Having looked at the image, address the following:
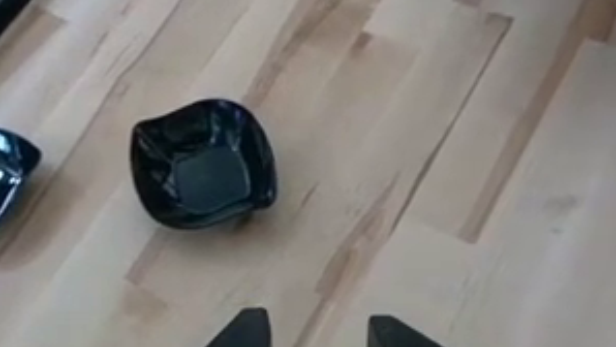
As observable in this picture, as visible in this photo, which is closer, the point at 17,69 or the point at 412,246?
the point at 412,246

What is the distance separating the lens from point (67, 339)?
1.270 feet

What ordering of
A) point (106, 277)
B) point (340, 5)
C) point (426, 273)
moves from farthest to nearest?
point (340, 5), point (106, 277), point (426, 273)

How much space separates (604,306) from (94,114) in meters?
0.34

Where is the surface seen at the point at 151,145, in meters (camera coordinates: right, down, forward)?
(-0.099, -0.017, 0.421)

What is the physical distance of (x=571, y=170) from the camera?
1.258 feet

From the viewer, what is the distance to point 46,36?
0.52 meters

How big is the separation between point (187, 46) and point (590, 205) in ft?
0.94

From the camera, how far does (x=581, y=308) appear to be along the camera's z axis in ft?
1.13

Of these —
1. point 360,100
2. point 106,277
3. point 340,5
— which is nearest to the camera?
point 106,277

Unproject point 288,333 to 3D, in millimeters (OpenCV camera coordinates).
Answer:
(-11, 89, 365)

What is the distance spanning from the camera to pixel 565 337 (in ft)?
1.11

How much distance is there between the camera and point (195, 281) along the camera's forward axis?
391 millimetres

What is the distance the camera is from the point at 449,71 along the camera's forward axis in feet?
1.42

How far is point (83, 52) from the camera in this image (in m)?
0.50

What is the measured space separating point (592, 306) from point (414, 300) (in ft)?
0.29

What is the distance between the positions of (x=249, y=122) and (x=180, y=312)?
12.1cm

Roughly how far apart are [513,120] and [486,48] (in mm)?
57

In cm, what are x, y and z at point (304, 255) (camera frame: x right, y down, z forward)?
(-0.3, 4.8, 38.7)

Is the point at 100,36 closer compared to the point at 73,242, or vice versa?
the point at 73,242

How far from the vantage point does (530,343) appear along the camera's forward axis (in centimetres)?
34.0

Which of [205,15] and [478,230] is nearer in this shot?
[478,230]

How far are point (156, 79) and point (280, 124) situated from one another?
0.10 meters
